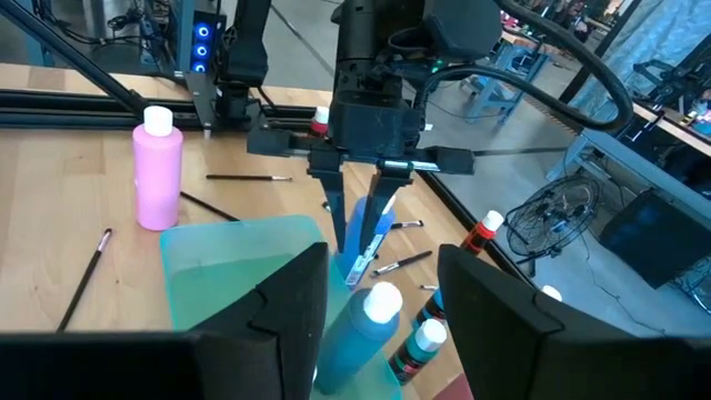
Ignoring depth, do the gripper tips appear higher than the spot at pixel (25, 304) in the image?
yes
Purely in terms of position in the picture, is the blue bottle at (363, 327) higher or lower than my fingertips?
lower
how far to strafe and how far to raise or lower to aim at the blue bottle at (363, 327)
0 cm to the left, 16 cm down
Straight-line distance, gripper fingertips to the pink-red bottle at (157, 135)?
~37 cm
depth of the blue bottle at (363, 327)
~31 cm
